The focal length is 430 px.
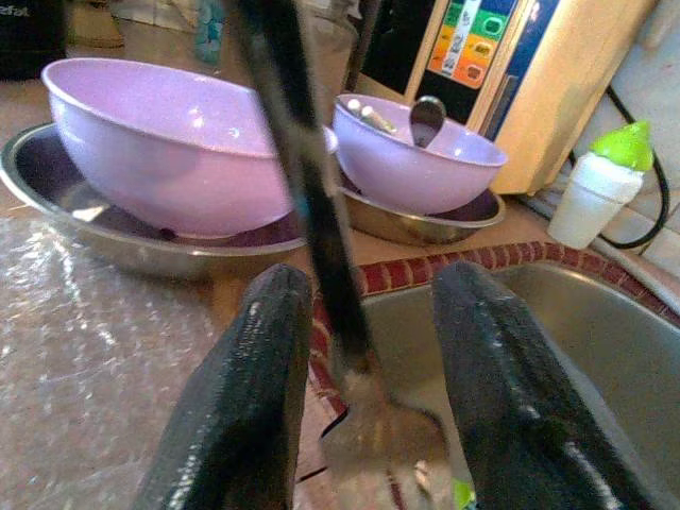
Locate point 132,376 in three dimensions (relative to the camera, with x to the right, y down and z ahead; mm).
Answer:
(-74, 45, 150)

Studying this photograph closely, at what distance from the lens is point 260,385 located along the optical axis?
2.40 inches

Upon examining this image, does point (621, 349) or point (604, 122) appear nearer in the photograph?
point (621, 349)

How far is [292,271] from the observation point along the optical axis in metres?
0.096

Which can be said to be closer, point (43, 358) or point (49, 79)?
point (43, 358)

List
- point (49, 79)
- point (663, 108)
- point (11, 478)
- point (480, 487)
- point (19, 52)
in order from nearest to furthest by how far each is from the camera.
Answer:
point (480, 487) < point (11, 478) < point (49, 79) < point (19, 52) < point (663, 108)

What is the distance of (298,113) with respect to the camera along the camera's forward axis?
6.4 cm

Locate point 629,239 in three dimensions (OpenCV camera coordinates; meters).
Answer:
(0.289, -0.011, 0.422)

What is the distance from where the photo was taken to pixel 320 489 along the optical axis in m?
0.131

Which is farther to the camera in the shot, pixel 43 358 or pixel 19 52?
pixel 19 52

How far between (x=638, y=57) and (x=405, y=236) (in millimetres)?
332

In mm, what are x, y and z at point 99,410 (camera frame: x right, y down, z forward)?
(-78, 52, 137)

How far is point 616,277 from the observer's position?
375mm

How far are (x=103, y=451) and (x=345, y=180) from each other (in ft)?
0.783

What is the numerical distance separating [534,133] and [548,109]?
21 mm

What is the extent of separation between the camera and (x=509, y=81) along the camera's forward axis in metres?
0.349

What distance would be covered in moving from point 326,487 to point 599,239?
376 mm

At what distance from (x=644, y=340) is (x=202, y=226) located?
0.362m

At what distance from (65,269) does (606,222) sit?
1.323 feet

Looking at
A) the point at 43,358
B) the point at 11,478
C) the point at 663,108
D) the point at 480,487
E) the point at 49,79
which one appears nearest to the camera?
the point at 480,487

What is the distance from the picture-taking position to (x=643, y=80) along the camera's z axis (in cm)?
41.4

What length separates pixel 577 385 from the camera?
60 mm

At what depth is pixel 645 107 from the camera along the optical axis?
414mm
